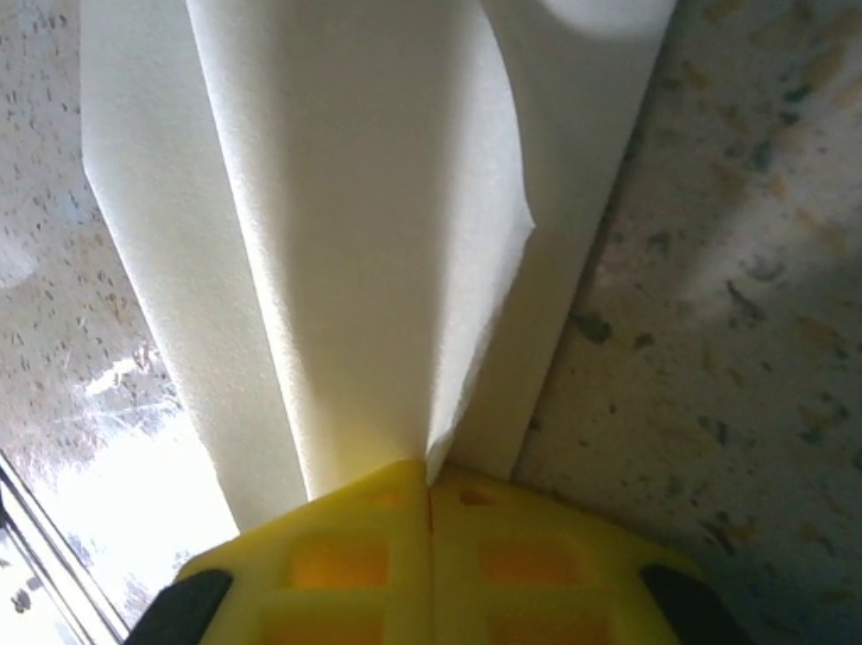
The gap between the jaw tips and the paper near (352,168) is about 47 millimetres.
